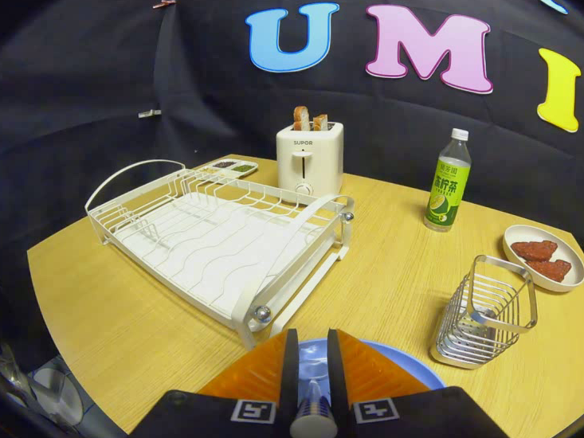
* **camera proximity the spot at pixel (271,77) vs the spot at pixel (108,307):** The spot at pixel (108,307).
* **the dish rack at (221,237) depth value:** 42.0 cm.
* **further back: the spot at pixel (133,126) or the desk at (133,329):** The spot at pixel (133,126).
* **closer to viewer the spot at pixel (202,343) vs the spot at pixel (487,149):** The spot at pixel (202,343).
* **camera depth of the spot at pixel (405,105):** 58.0 cm.
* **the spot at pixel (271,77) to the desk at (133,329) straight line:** 80.4 cm.
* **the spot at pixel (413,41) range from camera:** 46.4 cm.
